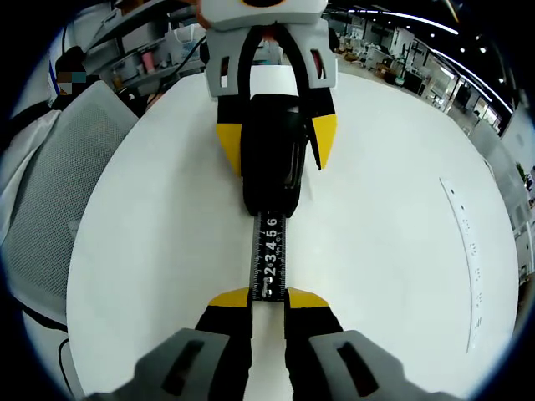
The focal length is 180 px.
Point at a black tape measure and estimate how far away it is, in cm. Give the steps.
Position in the image: (270, 225)
Edges: (252, 256), (284, 256)
Span in pixels = 284 − 252 = 32 px
Physical span ≈ 2.3 cm
Depth = focal length × physical span ÷ span in pixels = 180 × 2.3 ÷ 32 = 12.9 cm
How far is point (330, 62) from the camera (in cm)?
9.4
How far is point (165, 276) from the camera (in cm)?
12.6
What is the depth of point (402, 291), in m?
0.117
